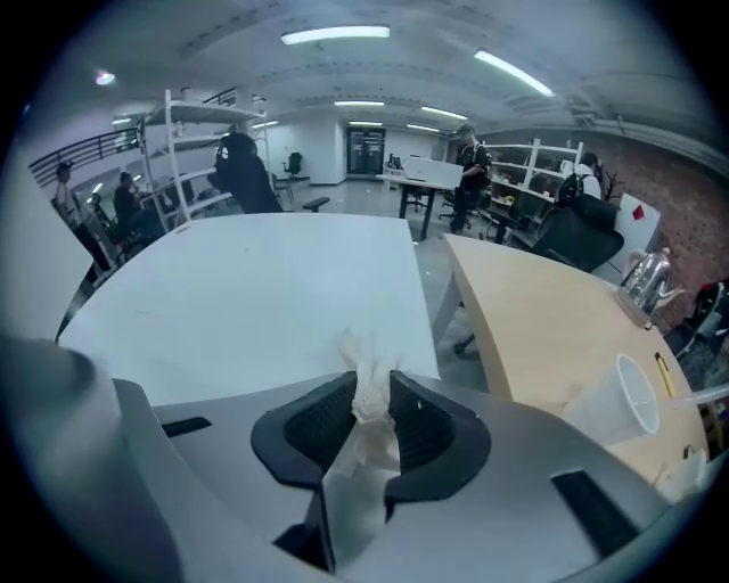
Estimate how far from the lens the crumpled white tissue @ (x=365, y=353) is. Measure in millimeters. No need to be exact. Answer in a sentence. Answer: The distance between the camera and the crumpled white tissue @ (x=365, y=353) comes out to 116 mm.
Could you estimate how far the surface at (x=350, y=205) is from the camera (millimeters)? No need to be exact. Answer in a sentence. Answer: Relative to the camera, the surface at (x=350, y=205) sits at a depth of 3543 mm.
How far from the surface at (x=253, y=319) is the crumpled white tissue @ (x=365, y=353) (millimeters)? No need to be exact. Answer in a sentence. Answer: The real-world distance between the crumpled white tissue @ (x=365, y=353) and the surface at (x=253, y=319) is approximately 124 mm.
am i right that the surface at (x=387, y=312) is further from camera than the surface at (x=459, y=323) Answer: no
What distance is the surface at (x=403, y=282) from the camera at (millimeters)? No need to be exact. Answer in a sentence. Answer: The distance between the lens and the surface at (x=403, y=282) is 212 mm.
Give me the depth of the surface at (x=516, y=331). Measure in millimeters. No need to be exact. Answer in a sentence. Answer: The surface at (x=516, y=331) lies at roughly 163 mm from the camera.
